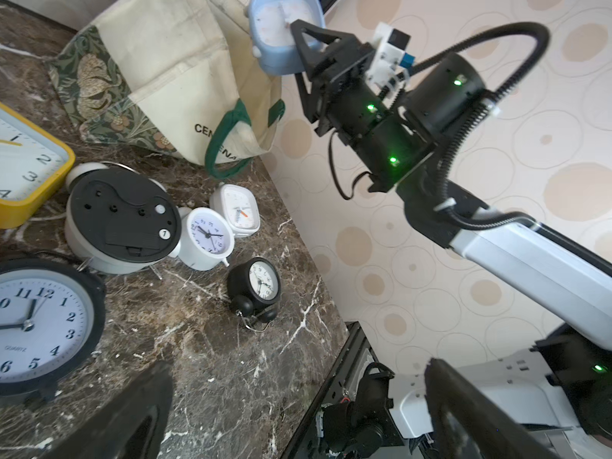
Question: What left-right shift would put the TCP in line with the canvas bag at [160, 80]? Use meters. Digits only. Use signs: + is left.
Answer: 0.183

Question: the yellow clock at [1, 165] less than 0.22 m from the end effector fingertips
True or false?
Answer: false

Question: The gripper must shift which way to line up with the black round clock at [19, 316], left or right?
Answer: left

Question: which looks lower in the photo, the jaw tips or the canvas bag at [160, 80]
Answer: the jaw tips

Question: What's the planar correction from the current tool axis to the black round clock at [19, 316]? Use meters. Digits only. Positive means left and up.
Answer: 0.234, -0.071

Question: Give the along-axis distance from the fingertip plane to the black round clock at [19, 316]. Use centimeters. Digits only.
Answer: 9.9

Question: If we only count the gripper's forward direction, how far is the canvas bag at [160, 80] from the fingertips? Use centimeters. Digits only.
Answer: 32.5

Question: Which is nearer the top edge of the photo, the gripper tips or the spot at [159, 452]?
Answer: the gripper tips

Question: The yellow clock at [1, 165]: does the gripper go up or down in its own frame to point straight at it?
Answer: up

